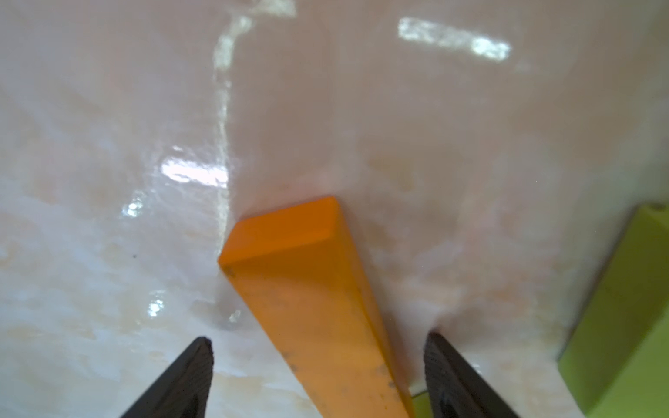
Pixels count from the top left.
the flat orange block at (302,296) depth (meters): 0.07
camera range to the spot at (356,236) (meters): 0.08
camera-to-spot at (210,214) distance (meters): 0.08
line length the flat orange block at (302,296) to the spot at (210,214) (meters): 0.03
the spot at (652,176) depth value (meters): 0.07
the spot at (299,151) camera distance (meters): 0.07
